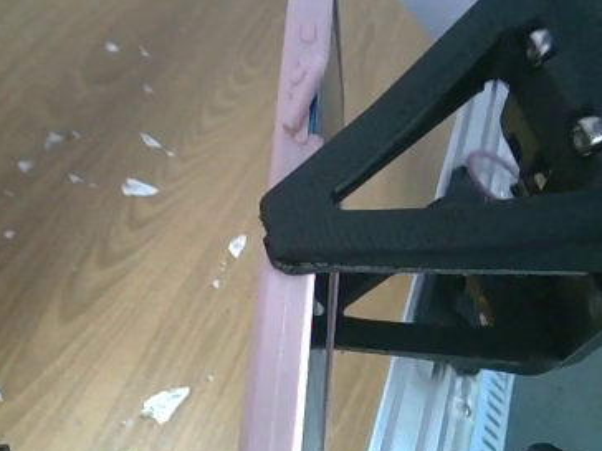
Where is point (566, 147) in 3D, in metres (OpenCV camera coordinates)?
(0.052, -0.015, 0.131)

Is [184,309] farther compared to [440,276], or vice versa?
[440,276]

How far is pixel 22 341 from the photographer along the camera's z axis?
0.905 feet

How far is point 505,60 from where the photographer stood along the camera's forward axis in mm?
140

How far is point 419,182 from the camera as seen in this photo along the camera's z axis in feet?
1.855

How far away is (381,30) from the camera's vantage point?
24.52 inches

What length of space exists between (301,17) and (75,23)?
24.9cm

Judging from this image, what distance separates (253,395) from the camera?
0.121 metres

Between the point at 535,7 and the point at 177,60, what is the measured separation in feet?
1.031

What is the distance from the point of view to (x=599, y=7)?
0.426ft

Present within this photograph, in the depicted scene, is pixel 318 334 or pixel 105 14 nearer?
pixel 318 334

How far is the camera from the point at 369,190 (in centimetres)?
50.8

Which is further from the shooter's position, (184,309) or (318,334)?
(184,309)

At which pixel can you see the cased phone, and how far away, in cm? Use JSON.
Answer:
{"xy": [288, 283], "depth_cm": 13.3}

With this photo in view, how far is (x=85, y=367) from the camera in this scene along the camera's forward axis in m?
0.292

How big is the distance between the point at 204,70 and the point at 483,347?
0.293 m

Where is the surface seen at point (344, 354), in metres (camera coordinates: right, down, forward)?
(0.028, 0.083, 0.417)

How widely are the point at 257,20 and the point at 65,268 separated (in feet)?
0.878
